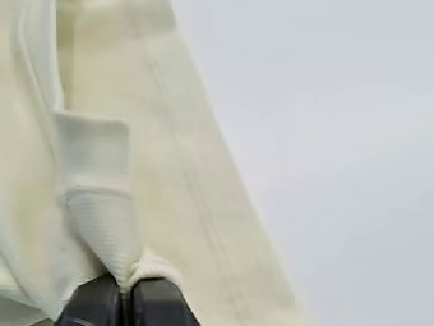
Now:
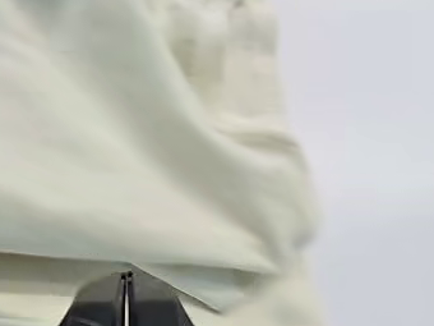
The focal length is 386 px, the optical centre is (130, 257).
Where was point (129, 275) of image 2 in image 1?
on the gripper
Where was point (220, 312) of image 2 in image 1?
hidden
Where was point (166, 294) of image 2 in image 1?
on the gripper
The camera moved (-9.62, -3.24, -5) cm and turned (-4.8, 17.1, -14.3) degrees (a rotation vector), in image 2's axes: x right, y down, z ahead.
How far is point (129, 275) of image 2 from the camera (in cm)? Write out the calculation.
In image 1: it moves with the camera, so can't triangulate
Estimated depth ≈ 9.0 cm
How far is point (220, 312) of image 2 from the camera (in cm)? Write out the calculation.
In image 1: hidden, so can't triangulate
Estimated depth ≈ 17.6 cm
